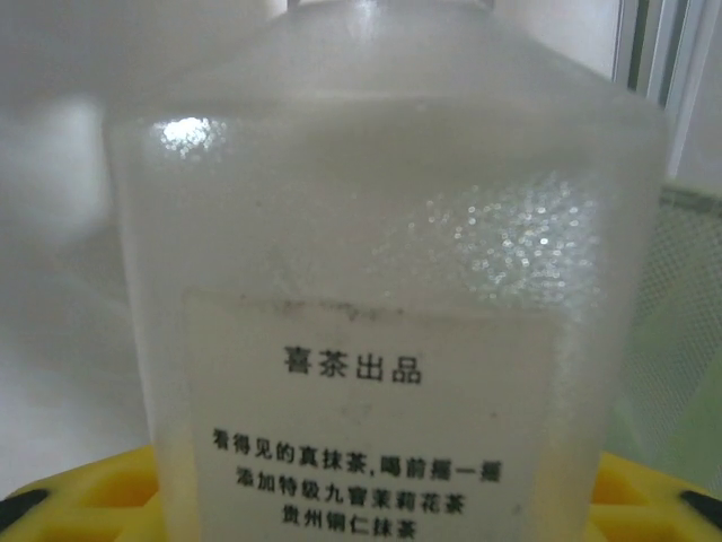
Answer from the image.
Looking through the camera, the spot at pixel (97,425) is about 38 cm away.
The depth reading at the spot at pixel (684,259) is 18 cm.
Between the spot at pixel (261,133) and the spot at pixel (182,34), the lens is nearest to the spot at pixel (261,133).
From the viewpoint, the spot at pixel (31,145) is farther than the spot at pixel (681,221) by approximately 5 cm.
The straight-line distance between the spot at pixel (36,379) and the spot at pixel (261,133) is 38 cm.
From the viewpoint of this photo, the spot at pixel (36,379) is 33 cm away.
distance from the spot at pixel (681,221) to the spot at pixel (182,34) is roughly 24 cm
